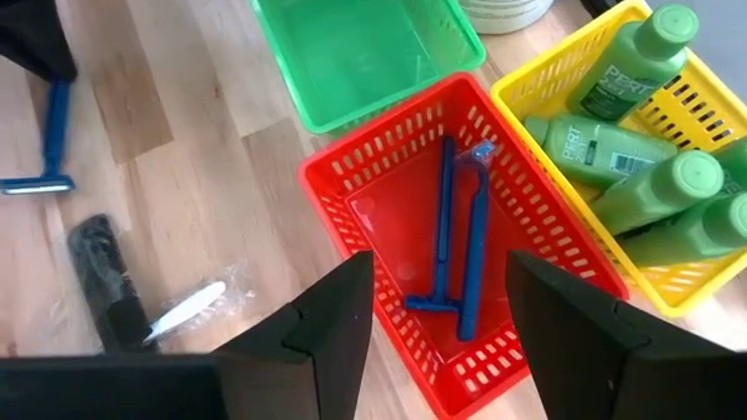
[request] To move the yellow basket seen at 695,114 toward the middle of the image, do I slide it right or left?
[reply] left
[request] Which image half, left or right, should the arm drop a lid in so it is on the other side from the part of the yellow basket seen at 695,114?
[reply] left
